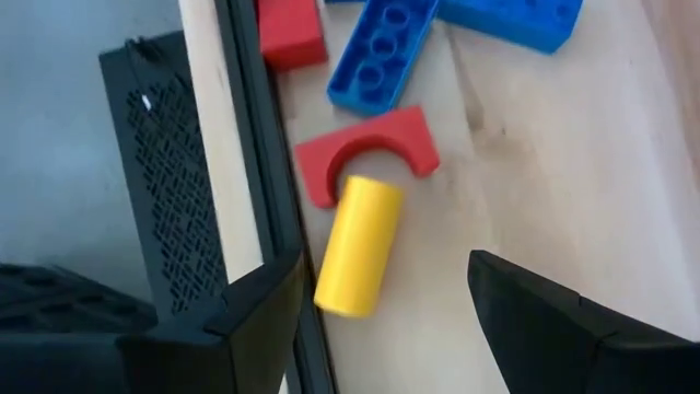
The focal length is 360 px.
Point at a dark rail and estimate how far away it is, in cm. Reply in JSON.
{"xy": [263, 164], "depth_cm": 17.4}
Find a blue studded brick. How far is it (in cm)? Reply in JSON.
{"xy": [383, 55], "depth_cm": 17.0}
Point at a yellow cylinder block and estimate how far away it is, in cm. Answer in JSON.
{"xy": [358, 245], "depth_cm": 15.6}
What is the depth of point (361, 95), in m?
0.17
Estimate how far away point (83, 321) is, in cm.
83.4
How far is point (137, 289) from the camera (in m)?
1.06
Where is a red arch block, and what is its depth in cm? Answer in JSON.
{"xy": [364, 145], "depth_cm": 16.6}
